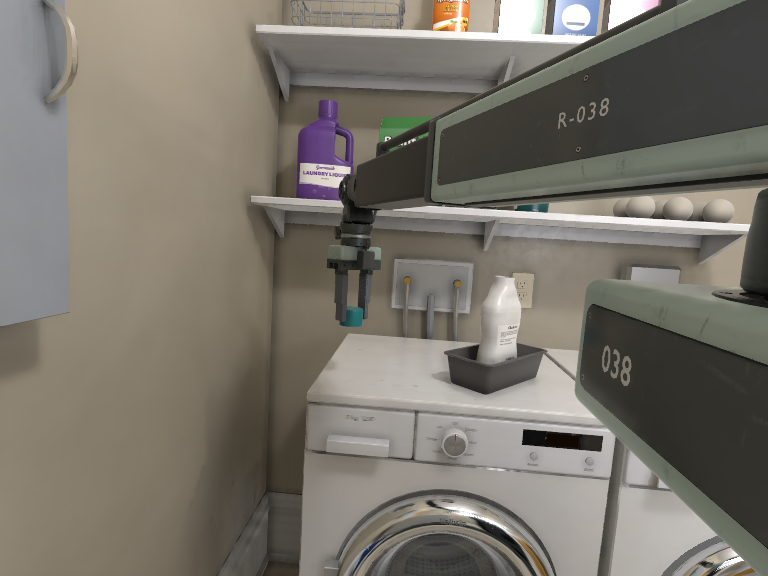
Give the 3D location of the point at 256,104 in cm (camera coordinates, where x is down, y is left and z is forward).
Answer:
(-51.0, 35.4, 121.7)

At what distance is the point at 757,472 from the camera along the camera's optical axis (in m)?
0.15

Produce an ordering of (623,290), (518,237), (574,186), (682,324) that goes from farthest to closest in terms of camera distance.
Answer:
(518,237), (574,186), (623,290), (682,324)

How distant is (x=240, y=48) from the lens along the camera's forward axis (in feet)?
3.57

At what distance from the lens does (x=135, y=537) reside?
78.6cm

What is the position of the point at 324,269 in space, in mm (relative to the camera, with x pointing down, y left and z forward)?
(-61, 198, 1455)

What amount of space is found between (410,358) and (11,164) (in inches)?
35.40

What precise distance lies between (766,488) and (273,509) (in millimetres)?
1655

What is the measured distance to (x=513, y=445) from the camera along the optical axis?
0.85 meters

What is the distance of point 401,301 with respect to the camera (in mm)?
1435

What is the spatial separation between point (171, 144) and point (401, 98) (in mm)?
795

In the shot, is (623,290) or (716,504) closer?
(716,504)

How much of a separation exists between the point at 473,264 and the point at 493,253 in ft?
0.24

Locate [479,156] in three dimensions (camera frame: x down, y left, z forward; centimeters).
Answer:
(-12.4, -9.0, 41.2)

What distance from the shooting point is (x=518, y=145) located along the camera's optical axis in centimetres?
35.9

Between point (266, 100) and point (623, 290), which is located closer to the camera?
point (623, 290)

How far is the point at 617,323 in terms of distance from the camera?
25.0cm

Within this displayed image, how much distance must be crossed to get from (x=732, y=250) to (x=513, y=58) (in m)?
0.91

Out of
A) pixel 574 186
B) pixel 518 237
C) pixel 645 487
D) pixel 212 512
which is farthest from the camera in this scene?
pixel 518 237

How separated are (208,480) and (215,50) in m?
1.00

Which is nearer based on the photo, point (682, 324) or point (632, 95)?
point (682, 324)

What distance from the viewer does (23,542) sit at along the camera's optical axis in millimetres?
548

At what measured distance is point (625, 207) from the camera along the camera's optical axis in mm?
1208
